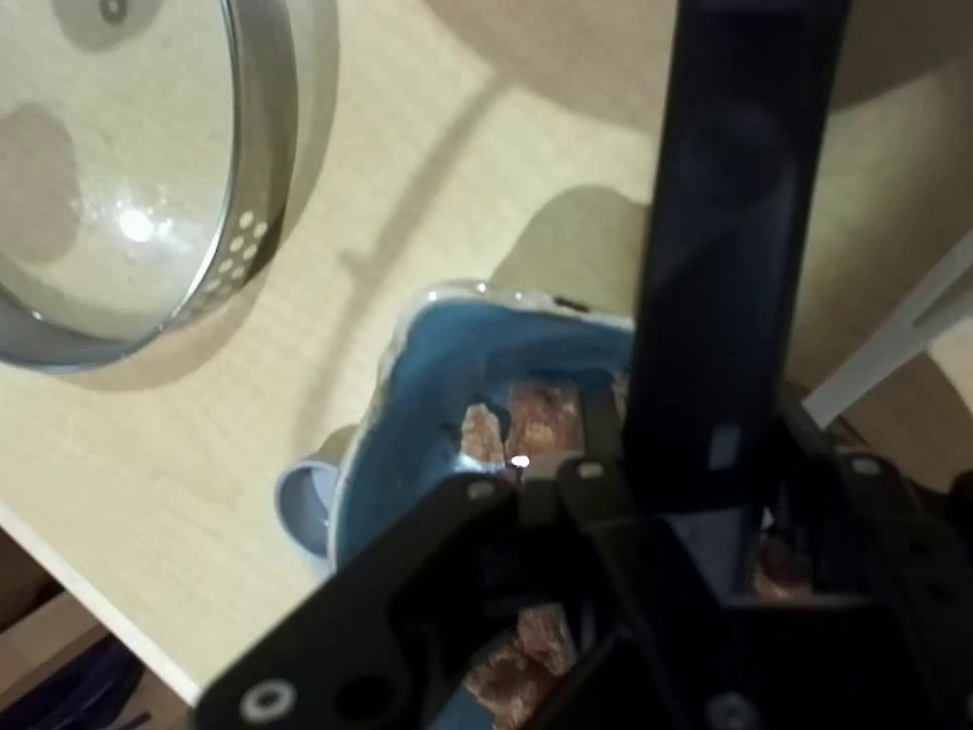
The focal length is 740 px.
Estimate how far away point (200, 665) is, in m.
0.33
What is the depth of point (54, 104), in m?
0.27
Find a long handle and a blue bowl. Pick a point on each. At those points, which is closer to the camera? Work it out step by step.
Long handle: at (737, 204), depth ≈ 13.2 cm
Blue bowl: at (418, 406), depth ≈ 22.5 cm
Compare the depths: 13.2 < 22.5
Closer: long handle
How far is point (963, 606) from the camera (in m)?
0.09
